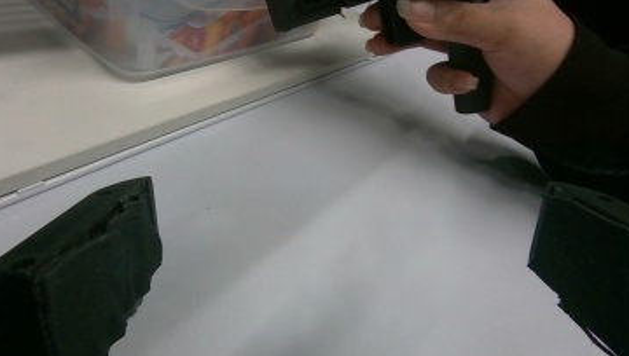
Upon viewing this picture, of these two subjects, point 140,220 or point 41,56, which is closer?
point 140,220

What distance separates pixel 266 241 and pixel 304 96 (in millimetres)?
135

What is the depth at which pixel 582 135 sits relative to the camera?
0.231 metres

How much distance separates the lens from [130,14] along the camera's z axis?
0.179 m

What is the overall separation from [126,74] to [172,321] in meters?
0.137

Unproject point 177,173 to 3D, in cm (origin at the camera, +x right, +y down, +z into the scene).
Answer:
(-7.0, -0.2, 19.1)

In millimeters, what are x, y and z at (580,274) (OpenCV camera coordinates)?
(54, 20, 77)

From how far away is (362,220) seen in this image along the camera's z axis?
0.694 ft

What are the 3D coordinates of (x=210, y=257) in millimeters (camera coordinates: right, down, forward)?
(-46, 35, 165)

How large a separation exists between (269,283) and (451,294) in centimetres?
9.6

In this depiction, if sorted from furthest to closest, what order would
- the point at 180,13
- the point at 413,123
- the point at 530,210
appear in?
the point at 413,123, the point at 530,210, the point at 180,13

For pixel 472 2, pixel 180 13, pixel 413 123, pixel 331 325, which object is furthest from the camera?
pixel 413 123

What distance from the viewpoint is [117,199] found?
7.3 cm

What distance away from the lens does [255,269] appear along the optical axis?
169 mm

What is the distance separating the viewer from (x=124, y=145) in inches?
7.17

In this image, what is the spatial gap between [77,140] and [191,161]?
53 millimetres

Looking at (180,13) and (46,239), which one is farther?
(180,13)

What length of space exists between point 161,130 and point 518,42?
19.9 cm

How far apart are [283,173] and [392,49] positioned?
0.112 metres

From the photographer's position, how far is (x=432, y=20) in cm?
20.8

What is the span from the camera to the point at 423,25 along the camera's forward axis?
212mm

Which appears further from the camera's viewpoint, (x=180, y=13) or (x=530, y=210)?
(x=530, y=210)

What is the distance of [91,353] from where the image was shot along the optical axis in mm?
63
